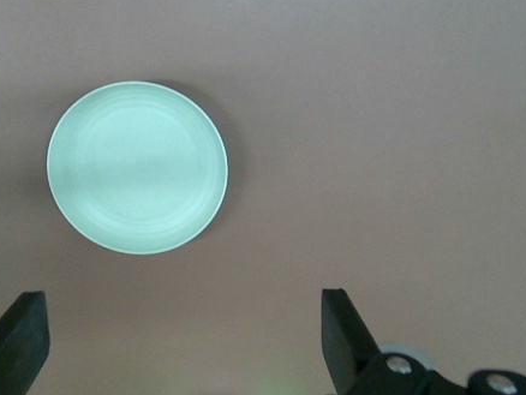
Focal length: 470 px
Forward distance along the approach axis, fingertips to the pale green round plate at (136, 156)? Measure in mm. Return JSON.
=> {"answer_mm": 427}
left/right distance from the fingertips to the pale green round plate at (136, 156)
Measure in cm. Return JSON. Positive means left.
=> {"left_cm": 8.6}
